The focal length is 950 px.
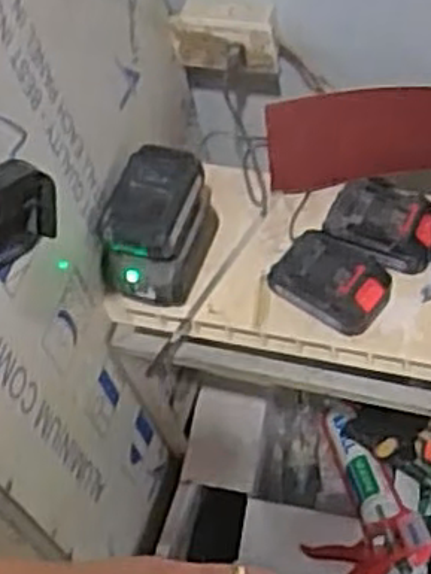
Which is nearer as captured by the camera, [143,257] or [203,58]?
[143,257]

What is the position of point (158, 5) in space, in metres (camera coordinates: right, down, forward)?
(-0.059, -0.300, 1.037)

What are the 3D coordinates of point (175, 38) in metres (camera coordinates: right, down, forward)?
(-0.043, -0.274, 1.069)

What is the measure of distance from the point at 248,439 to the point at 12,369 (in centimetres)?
48.6

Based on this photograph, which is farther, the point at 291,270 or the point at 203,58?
the point at 203,58

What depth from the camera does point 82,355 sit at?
97.3 centimetres

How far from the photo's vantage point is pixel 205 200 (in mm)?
1001

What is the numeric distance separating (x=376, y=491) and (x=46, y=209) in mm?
666

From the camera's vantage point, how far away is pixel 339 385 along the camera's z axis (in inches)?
37.81

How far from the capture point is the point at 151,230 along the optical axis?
3.033 feet

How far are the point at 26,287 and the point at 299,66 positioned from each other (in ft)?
1.43

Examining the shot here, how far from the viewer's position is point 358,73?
106.4 centimetres

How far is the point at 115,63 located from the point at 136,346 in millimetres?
294

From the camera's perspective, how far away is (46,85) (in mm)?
833

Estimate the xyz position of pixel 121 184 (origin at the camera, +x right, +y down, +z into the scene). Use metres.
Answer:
(-0.092, -0.101, 0.955)

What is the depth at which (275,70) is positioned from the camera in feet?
3.51

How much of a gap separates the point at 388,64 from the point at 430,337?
31.9cm

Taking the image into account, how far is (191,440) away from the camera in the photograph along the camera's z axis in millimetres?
1243

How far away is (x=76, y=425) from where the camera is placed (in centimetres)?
99.0

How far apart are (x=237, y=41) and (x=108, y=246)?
0.899ft
